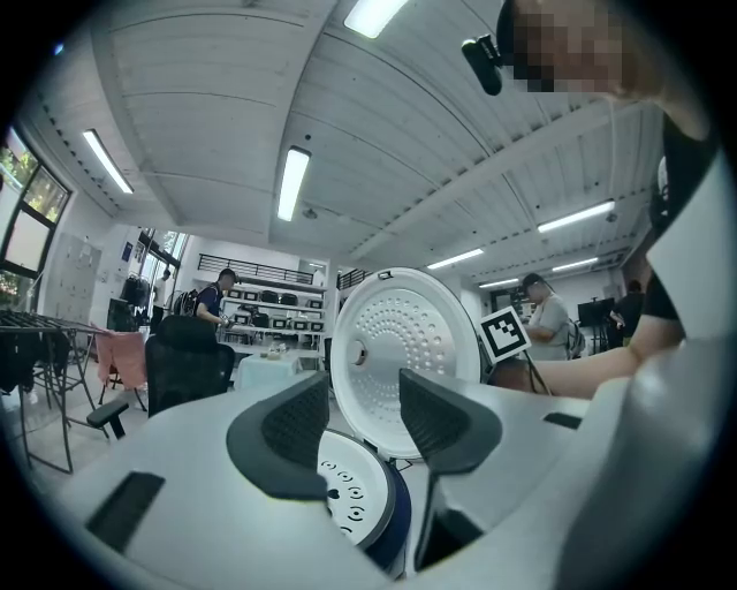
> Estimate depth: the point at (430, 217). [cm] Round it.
approximately 252 cm
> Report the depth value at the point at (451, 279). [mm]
approximately 4746 mm
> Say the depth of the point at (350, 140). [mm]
approximately 1368 mm
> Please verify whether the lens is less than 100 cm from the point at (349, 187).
no
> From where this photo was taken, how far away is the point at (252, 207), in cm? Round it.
approximately 227 cm
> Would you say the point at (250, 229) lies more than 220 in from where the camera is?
no
